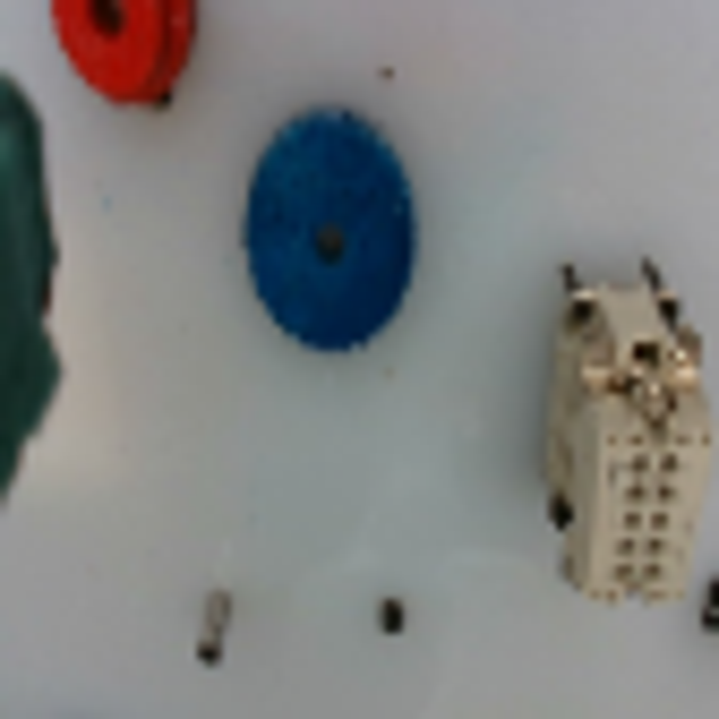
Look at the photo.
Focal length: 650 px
real distance the blue gear at (329,226) to the point at (483,235):
74 mm
the point at (483,398) depth (from camera):
331 mm
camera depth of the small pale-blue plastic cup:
Not in the image
